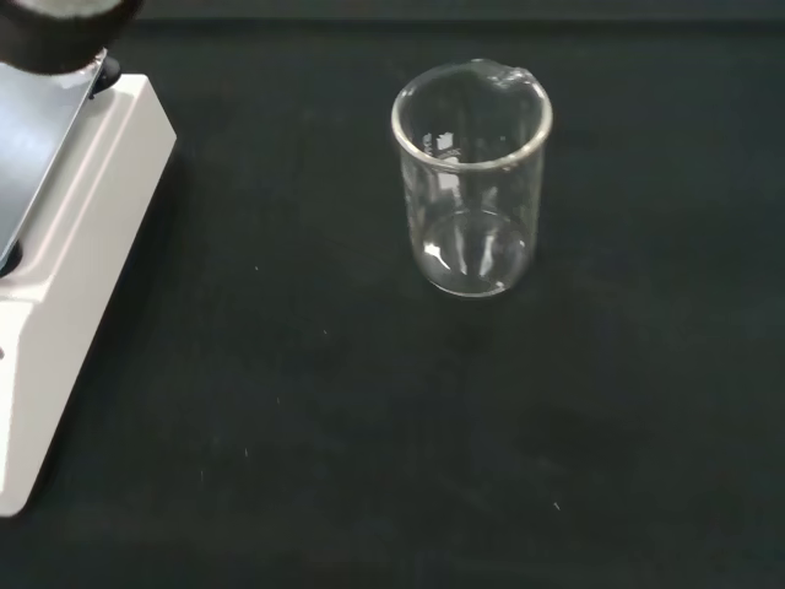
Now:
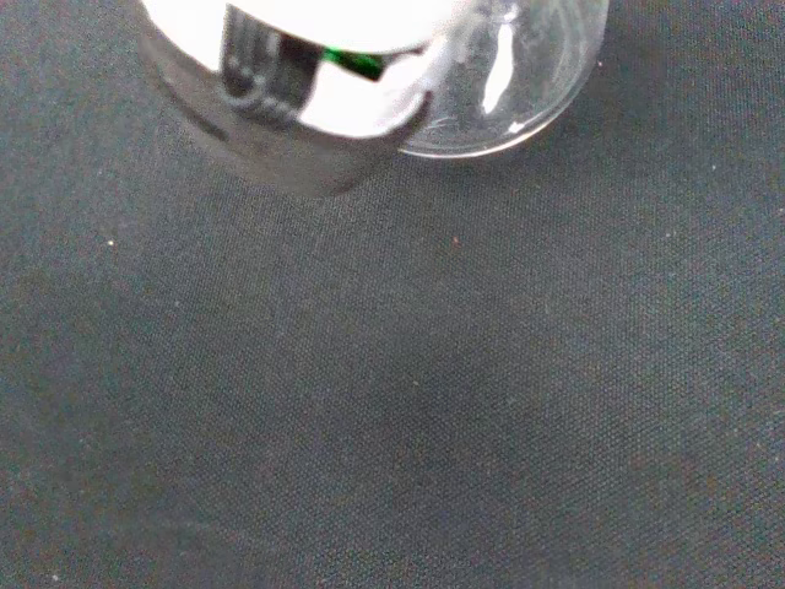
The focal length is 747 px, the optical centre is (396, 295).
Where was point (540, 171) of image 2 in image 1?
[506, 302]
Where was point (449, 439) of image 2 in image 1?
[474, 406]
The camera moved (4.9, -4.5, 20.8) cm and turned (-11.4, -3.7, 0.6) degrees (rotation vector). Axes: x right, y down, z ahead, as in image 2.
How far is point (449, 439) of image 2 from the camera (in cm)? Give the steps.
In image 1: (474, 406)
Lens distortion: small
Corrected for the turn = (474, 406) rotated by (11.4, 3.7, -0.6) degrees = (523, 256)
Disparity in y = 256 - 439 = -183 px
Pixels from centre = 256 - 295 = -39 px
Depth = (focal length * move down - pixels from centre * move ahead) / disparity = (747 * (-4.5) - (-39) * 20.8) / (-183) = (-3361.5 - (-811.2)) / (-183) = -2550.3 / (-183) = 13.9 cm
